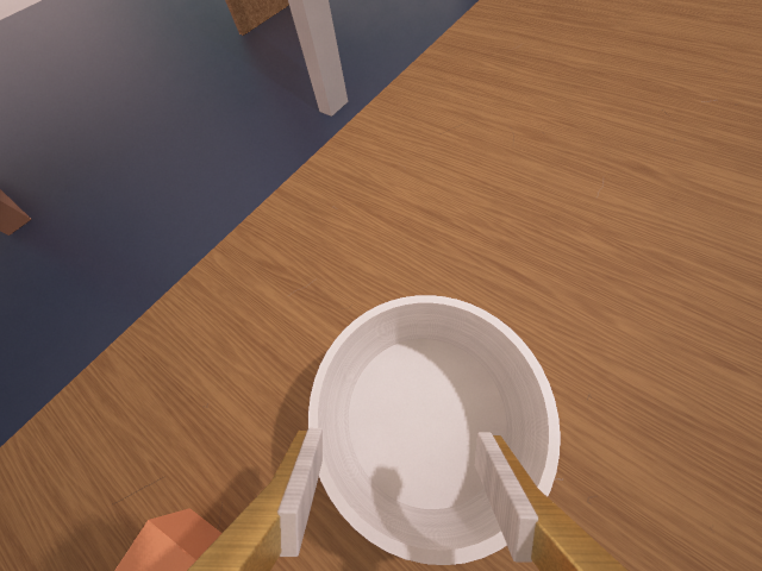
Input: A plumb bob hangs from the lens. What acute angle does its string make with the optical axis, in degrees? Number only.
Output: 28
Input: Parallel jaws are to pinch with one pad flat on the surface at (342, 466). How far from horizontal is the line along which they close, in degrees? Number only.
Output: 7
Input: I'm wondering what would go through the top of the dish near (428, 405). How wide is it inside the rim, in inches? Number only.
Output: 4.3
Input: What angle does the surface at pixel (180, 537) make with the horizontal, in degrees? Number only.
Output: 90
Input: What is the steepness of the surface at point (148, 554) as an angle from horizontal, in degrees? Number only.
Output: 0
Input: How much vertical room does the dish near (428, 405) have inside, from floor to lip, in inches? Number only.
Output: 1.9
